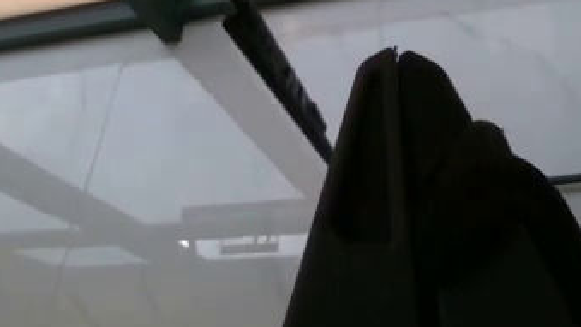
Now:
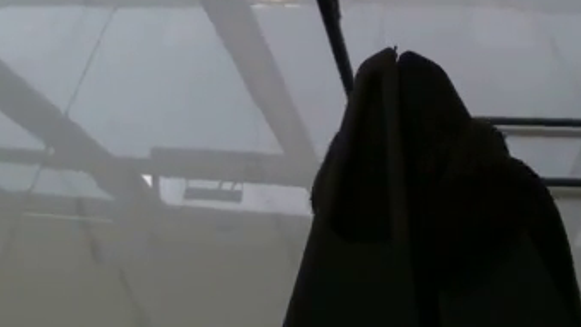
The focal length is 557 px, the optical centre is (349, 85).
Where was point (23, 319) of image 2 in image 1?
out of view
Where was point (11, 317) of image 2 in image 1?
out of view
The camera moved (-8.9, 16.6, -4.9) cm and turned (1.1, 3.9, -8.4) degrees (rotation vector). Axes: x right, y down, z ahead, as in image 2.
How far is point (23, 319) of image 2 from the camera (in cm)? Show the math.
In image 1: out of view, so can't triangulate
Depth ~ 87.1 cm
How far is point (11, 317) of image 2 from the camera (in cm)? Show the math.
In image 1: out of view, so can't triangulate
Depth ~ 87.3 cm
